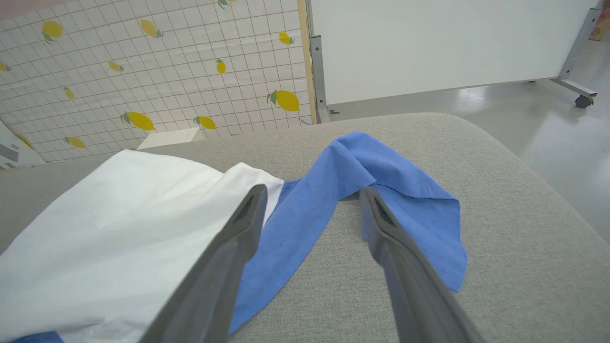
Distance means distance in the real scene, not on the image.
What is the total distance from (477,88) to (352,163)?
132.3 cm

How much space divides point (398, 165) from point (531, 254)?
0.15m

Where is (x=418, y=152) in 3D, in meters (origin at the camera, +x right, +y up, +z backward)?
(0.165, 0.028, -0.339)

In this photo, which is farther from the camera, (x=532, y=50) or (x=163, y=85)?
(x=532, y=50)

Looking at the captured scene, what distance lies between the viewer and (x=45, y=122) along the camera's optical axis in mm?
890

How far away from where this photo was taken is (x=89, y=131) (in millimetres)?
932

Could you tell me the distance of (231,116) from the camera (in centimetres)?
92.0

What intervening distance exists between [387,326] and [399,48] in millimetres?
1024

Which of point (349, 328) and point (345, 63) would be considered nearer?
point (349, 328)

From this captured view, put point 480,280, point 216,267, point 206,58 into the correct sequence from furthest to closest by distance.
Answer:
1. point 206,58
2. point 480,280
3. point 216,267

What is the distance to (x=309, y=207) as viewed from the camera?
0.774 ft

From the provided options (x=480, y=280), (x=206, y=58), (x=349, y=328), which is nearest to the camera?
(x=349, y=328)

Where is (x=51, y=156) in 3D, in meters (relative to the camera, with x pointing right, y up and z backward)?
(-1.138, 0.070, -0.999)

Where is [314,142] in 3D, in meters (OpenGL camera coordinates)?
(0.016, 0.048, -0.385)

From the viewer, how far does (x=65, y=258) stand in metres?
0.24

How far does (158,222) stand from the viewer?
24.1 cm

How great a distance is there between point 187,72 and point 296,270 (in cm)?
83.1

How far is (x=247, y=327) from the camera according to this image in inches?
7.43

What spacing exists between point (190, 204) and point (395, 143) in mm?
290

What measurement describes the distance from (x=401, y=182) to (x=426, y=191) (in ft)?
0.09

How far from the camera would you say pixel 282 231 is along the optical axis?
0.22m

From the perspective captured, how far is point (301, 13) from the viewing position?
70.5 cm

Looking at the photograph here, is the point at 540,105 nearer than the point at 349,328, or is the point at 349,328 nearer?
the point at 349,328
